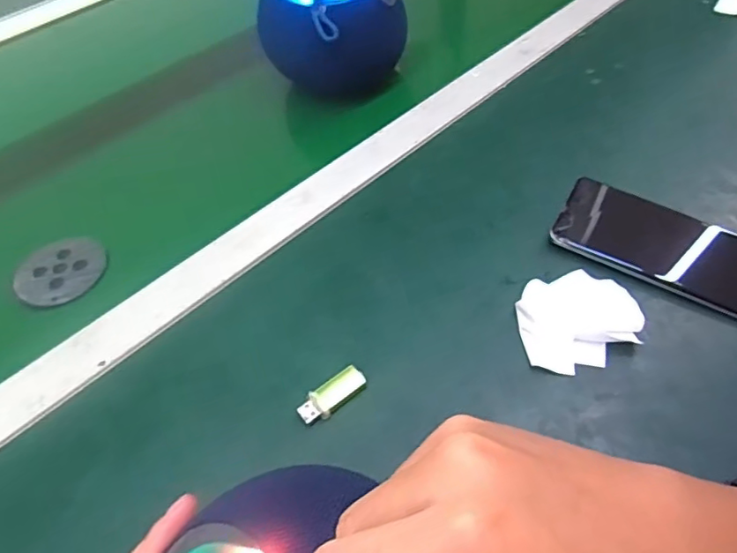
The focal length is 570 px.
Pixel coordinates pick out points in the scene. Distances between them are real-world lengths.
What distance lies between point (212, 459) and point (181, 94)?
38.5cm

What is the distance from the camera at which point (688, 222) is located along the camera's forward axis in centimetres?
41.6

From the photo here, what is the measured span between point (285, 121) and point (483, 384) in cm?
38.2

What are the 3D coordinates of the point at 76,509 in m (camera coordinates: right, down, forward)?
(-0.160, 0.130, 0.364)

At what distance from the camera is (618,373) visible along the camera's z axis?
1.193 ft

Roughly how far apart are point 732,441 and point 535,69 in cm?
39.3

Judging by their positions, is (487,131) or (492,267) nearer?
(492,267)

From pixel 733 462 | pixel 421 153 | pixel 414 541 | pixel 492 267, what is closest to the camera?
pixel 414 541

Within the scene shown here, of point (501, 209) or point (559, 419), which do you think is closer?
point (559, 419)

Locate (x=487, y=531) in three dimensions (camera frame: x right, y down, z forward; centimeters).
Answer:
(3.2, 6.7, 15.1)

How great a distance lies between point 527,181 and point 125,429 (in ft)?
1.107

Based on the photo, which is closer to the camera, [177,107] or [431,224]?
[431,224]

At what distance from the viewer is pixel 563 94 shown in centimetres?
52.2

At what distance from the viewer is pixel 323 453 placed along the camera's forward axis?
360 millimetres

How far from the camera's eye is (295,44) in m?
0.523

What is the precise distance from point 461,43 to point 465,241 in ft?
2.674

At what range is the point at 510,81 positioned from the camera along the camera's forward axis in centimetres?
54.4

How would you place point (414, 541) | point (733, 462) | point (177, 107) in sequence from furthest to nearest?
point (177, 107) > point (733, 462) > point (414, 541)

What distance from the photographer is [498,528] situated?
153 millimetres

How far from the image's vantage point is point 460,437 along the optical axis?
0.171m

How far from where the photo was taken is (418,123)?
20.44 inches

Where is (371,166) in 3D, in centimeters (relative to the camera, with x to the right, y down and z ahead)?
(0.6, -9.4, 48.7)

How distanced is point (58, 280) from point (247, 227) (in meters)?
0.139
